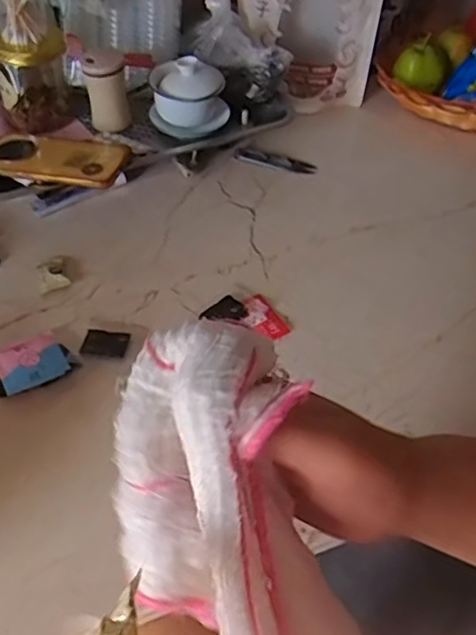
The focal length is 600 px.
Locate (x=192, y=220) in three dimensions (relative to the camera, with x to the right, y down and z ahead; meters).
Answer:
(-0.053, -0.112, 0.686)

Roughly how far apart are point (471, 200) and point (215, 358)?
0.598 m

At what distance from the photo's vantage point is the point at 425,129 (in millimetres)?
821

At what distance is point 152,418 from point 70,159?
1.586 feet

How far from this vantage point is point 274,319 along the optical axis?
58.5 cm

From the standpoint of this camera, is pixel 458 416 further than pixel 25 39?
No

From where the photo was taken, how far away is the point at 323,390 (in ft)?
1.781

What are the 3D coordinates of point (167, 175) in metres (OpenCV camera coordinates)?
(-0.088, -0.177, 0.735)

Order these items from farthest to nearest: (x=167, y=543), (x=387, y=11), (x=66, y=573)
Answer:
(x=387, y=11)
(x=66, y=573)
(x=167, y=543)

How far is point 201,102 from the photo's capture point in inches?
26.29

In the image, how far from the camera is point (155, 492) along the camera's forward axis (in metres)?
0.229

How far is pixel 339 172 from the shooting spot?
0.757 meters

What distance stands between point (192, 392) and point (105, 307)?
1.346 ft

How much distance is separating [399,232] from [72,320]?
362 mm

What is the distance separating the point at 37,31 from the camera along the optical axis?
0.655m

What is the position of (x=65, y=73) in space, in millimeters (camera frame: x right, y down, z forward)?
(-222, -314, 747)

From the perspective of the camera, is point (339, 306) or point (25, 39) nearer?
point (339, 306)

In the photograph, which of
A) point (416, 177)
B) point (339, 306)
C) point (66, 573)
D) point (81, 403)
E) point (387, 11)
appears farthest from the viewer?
point (387, 11)

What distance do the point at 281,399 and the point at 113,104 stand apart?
596 mm

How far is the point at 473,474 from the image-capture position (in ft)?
0.902

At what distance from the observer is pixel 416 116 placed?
823 mm

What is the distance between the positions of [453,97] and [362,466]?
63.6 cm

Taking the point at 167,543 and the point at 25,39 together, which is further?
the point at 25,39
